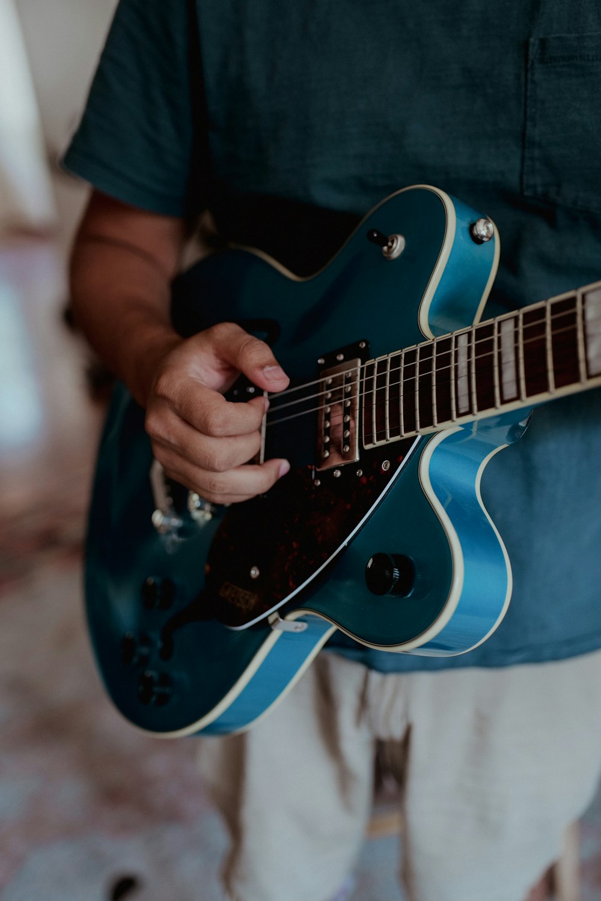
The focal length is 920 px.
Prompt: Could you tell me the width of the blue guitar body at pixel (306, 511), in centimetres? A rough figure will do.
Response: About 40 cm

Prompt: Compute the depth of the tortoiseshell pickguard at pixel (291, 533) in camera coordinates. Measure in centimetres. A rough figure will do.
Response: About 61 cm

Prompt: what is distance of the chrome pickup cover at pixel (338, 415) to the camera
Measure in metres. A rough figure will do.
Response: About 0.59 m

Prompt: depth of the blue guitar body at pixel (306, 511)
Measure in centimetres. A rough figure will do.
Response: About 60 cm

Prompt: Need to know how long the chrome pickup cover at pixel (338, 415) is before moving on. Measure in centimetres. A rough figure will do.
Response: About 7 cm

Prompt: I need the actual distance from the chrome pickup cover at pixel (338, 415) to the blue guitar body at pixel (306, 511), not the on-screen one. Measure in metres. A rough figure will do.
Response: About 0.07 m

